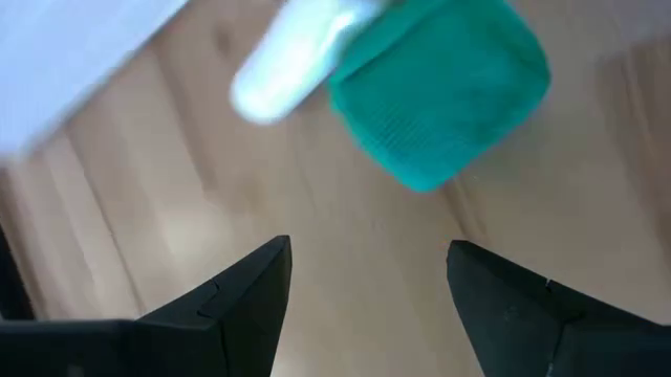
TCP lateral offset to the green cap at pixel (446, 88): 2 cm right
